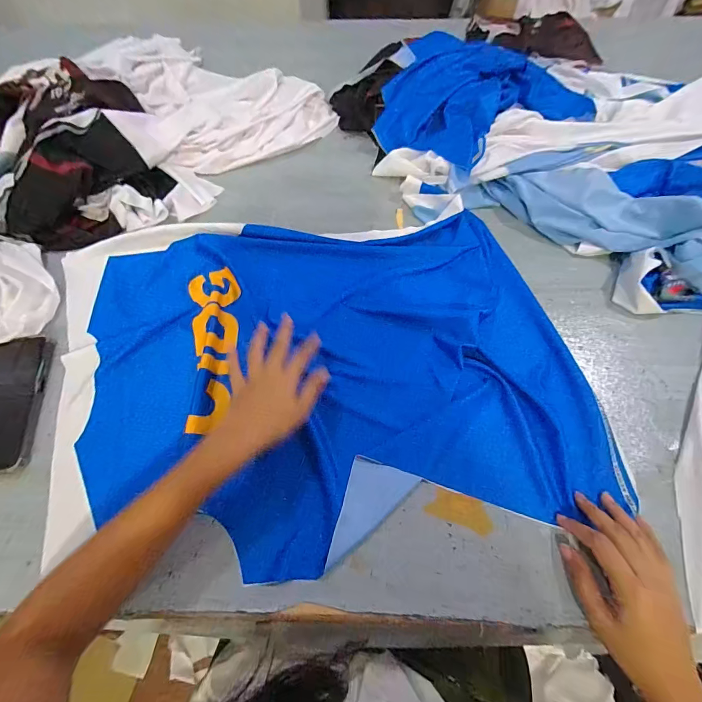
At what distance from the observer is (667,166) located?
1.884ft

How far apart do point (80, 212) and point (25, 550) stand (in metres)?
0.474

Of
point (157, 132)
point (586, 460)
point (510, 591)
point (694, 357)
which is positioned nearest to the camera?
point (510, 591)

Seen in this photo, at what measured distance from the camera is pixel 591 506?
1.176 ft

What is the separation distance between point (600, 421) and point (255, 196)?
590 millimetres

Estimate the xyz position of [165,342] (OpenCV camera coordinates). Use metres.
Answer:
(-0.241, -0.011, 0.466)

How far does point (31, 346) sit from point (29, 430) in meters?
0.116

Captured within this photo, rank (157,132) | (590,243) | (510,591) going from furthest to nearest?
1. (157,132)
2. (590,243)
3. (510,591)

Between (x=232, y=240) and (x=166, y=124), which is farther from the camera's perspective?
(x=166, y=124)

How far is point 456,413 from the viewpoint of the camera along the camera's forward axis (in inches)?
16.53

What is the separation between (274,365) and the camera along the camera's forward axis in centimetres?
39.2

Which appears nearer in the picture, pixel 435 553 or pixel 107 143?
pixel 435 553

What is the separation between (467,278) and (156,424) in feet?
1.437

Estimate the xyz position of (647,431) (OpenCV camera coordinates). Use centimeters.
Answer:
(34.1, 9.3, 41.3)

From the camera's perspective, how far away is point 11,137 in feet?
1.793

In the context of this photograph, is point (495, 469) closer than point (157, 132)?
Yes

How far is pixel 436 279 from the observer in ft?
1.655

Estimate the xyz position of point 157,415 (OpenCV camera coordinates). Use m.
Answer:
(-0.228, 0.076, 0.422)

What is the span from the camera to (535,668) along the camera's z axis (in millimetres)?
770

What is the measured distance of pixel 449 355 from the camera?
443mm

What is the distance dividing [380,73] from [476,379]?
592mm

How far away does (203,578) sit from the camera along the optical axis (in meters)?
0.347

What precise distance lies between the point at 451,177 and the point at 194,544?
602 mm
